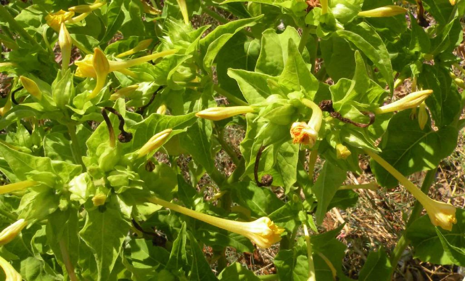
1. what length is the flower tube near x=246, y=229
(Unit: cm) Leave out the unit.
4.2
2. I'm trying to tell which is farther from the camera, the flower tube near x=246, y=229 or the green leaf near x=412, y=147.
green leaf
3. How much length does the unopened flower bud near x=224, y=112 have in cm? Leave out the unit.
1.8
